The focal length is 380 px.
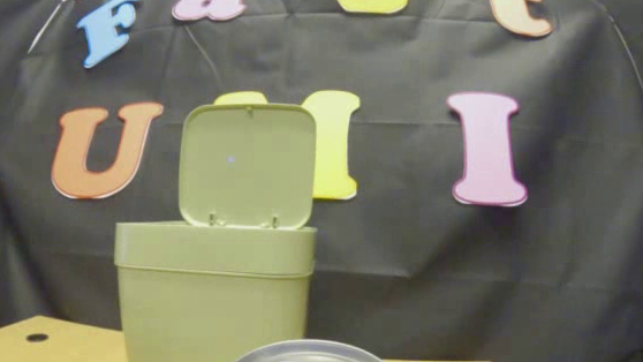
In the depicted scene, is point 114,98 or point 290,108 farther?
point 114,98

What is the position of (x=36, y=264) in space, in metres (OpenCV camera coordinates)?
(-0.779, 0.188, 0.764)

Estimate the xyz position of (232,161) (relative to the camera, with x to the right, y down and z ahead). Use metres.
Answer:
(-0.125, -0.035, 0.519)

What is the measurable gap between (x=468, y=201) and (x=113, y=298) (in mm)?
862

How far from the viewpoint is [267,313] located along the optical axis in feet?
1.012

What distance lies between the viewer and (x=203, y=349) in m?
0.302

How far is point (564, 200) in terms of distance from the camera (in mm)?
697

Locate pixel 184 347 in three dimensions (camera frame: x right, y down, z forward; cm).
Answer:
(-13.4, 17.4, 30.2)

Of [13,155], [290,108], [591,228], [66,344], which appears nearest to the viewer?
[290,108]

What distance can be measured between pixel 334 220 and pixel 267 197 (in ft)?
0.999

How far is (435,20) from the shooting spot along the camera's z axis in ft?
2.902

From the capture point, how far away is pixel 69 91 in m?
0.894

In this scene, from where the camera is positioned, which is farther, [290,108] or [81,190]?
[81,190]

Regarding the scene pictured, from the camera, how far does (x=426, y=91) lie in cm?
83.6

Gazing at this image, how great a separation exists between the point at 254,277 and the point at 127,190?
26.46 inches

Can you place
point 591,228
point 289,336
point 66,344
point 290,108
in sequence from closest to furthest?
point 289,336 < point 290,108 < point 66,344 < point 591,228

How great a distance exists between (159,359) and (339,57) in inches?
33.20

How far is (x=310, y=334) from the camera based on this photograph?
727 millimetres

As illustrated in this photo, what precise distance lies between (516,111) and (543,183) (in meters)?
0.198

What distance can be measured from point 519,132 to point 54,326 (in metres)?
1.220

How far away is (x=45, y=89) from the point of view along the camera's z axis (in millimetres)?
885

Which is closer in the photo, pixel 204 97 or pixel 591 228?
pixel 591 228

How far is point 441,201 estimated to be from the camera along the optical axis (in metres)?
0.756
